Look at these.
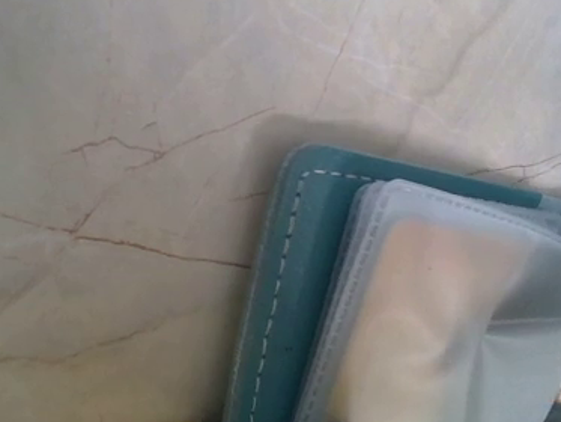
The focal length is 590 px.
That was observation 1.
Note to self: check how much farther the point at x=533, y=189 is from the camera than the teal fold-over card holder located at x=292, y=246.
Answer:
3.1 cm
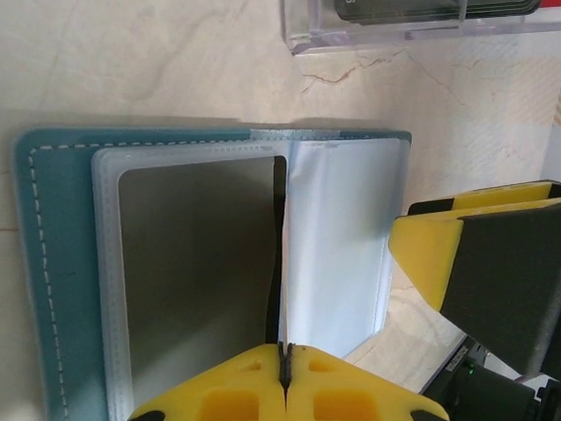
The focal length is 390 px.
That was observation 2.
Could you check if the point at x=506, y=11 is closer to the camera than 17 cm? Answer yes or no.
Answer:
yes
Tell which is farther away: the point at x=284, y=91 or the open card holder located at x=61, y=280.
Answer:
the point at x=284, y=91
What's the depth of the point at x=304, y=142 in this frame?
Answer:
13.1 cm
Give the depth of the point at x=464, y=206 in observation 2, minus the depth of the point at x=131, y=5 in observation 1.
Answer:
11.6 cm
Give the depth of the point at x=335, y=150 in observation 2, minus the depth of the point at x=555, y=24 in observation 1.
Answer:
4.0 cm
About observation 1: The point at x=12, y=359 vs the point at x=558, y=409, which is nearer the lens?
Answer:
the point at x=12, y=359
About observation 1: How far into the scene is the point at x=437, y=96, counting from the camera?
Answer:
9.5 cm
